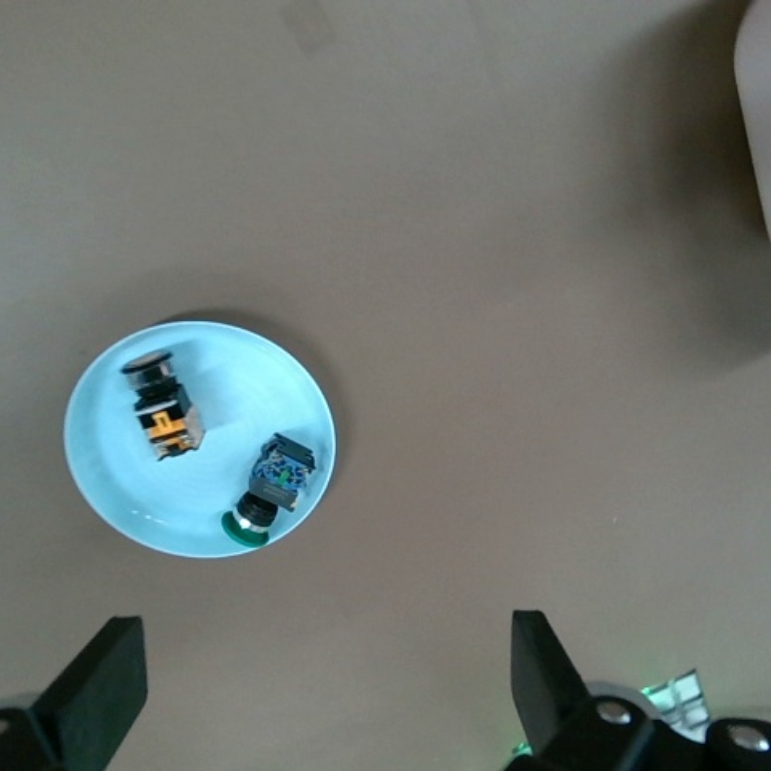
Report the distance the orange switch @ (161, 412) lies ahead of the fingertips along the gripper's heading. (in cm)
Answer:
24.0 cm
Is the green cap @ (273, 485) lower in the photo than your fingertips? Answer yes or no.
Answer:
no
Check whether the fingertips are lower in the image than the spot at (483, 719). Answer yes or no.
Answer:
no
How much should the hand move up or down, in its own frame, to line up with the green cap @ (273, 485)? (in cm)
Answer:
2.6 cm down
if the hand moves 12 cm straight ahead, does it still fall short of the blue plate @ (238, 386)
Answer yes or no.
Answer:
yes
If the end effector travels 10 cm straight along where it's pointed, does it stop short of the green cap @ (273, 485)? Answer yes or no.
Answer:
yes
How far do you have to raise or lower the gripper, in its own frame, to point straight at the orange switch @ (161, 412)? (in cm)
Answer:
2.9 cm up
